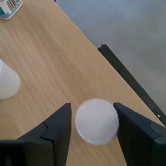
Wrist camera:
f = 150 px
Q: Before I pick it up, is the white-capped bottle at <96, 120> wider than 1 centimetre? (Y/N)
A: Y.
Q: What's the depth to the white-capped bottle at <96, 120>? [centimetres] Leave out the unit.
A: 8.5
